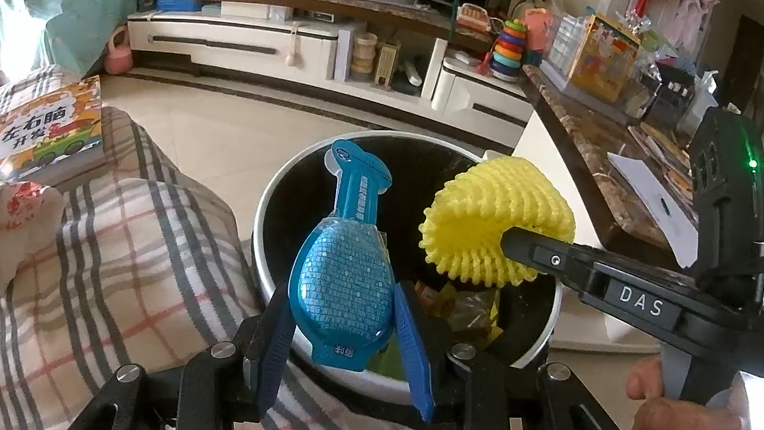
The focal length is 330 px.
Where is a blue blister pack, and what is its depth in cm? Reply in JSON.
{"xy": [341, 275], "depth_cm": 11.4}
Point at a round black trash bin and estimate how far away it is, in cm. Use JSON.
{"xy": [297, 199], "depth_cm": 22.7}
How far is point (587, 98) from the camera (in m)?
0.650
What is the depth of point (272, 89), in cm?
135.0
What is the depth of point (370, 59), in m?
1.205
